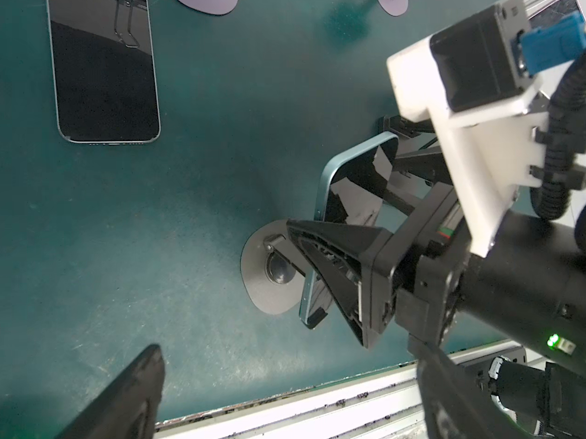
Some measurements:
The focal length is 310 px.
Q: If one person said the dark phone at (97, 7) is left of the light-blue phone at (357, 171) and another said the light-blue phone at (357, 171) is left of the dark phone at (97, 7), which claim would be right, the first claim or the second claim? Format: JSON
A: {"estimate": "the first claim"}
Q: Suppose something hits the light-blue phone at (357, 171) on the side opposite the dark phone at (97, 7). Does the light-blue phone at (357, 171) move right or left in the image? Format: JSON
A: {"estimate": "left"}
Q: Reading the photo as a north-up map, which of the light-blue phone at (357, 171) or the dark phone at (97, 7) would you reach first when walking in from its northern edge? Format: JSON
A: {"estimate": "the dark phone"}
